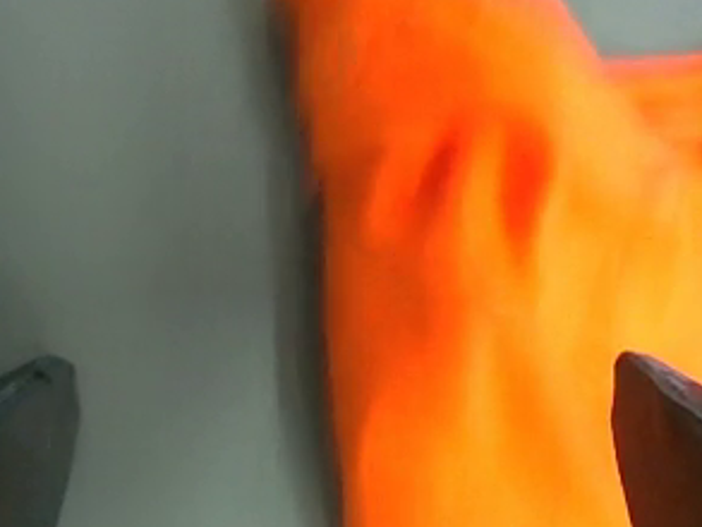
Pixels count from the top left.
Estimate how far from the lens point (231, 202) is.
about 16.8 cm
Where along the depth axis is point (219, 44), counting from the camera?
about 16.7 cm
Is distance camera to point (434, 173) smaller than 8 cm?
no
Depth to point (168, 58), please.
about 16.0 cm
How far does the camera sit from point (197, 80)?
about 16.4 cm
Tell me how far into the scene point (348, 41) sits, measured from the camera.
about 17.2 cm
